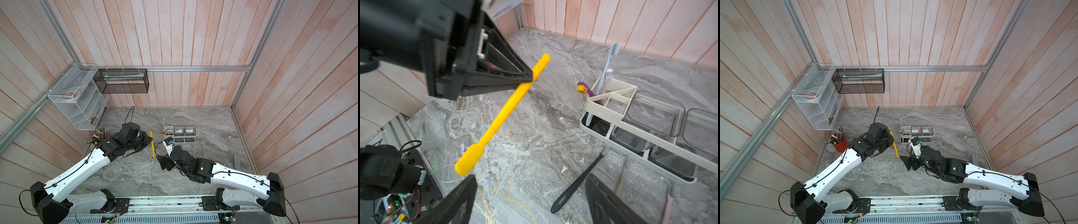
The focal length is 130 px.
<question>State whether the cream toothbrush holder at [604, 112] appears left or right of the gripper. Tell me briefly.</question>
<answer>Right, no doubt.</answer>
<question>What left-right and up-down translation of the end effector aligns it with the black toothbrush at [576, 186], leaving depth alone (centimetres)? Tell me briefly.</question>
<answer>Translate 9.8 cm to the right and 17.7 cm down.</answer>
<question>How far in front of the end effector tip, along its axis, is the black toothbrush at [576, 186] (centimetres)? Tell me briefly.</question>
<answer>The black toothbrush at [576, 186] is 11.6 cm ahead.</answer>
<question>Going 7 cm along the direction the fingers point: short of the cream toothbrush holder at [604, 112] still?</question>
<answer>Yes.</answer>
